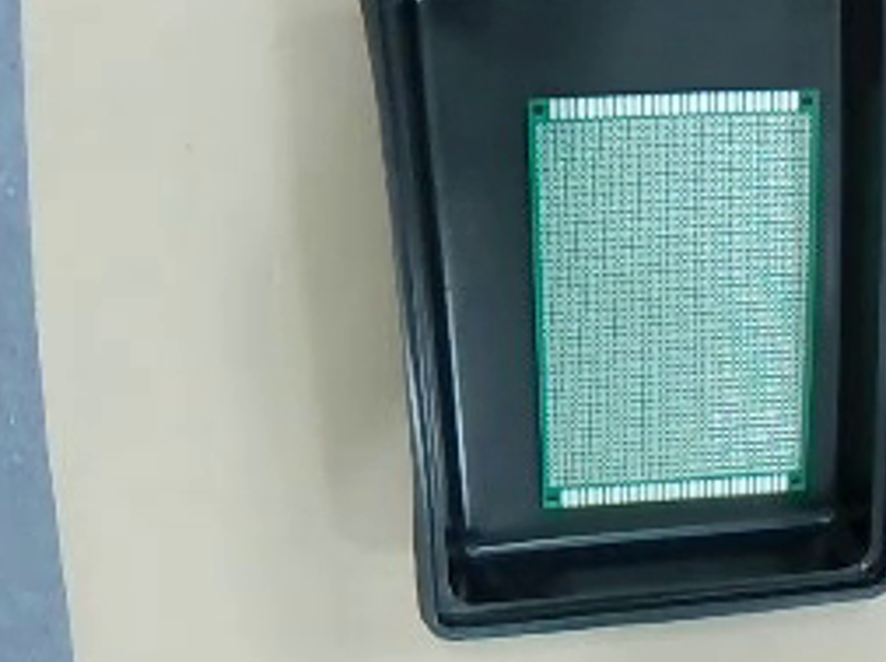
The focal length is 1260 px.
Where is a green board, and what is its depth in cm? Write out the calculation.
Pixel: (674, 197)
Edges: (537, 299), (814, 299)
Apparent size = 814 − 537 = 277 px
True size ≈ 8.0 cm
Depth = focal length × true size ÷ apparent size = 1260 × 8.0 ÷ 277 = 36.4 cm
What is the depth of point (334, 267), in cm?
34.7
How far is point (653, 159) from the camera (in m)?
0.333
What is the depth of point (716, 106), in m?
0.327
